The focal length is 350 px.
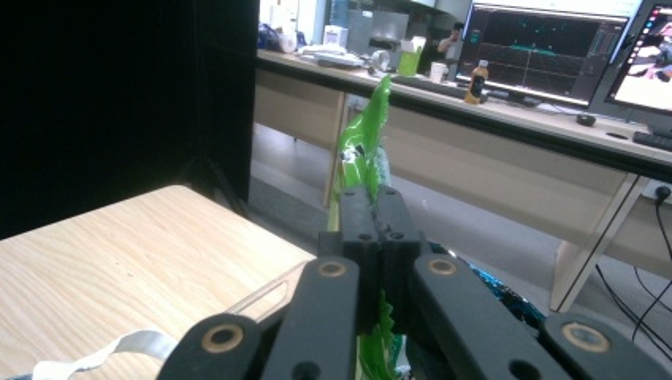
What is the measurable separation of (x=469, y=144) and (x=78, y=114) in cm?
143.5

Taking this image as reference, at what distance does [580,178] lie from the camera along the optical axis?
49.17 inches

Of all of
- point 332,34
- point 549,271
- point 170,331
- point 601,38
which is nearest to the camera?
point 170,331

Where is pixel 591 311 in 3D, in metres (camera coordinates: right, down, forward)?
(1.102, 0.519, 1.474)

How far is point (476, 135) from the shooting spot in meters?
1.388

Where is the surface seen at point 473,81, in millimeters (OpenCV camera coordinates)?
(524, -417, 1312)

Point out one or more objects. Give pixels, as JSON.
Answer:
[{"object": "green snack bag", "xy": [358, 162]}]

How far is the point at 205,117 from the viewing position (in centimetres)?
147.6

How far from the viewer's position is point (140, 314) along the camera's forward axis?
0.408m

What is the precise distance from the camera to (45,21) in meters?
1.001

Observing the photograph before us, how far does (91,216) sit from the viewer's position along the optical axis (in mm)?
557

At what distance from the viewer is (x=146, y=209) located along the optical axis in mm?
597

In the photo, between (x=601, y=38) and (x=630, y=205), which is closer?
(x=630, y=205)

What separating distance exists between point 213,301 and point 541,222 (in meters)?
1.353

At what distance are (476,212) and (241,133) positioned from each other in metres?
1.490

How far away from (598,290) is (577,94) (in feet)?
2.988

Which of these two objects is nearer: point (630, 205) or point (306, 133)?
point (630, 205)

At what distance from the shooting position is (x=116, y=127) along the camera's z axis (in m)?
1.255
